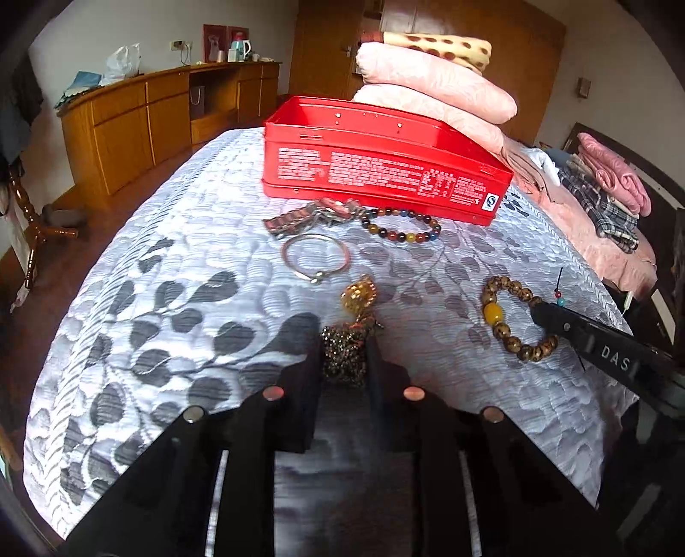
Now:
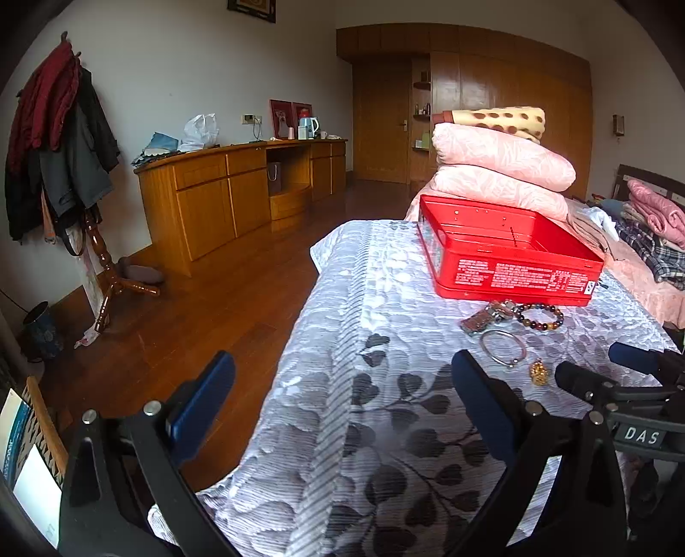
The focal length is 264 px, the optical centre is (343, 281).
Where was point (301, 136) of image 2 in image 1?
[230, 59]
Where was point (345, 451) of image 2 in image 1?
[87, 363]
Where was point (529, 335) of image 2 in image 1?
[370, 245]
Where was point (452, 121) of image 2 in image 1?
[381, 41]
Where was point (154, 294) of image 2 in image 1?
[74, 235]
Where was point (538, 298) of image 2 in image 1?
[406, 203]
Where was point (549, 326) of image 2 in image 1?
[410, 237]
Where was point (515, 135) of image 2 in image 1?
[452, 61]
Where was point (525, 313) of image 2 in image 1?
[378, 218]
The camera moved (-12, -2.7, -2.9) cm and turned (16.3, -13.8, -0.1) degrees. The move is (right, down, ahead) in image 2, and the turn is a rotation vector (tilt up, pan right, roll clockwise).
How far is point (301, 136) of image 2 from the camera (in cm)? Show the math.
Match in image 1: (230, 59)
Lens distortion: too large to triangulate
Depth ≈ 213.9 cm
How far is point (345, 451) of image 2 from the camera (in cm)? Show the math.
Match in image 1: (87, 363)
Lens distortion: too large to triangulate
Depth ≈ 13.1 cm
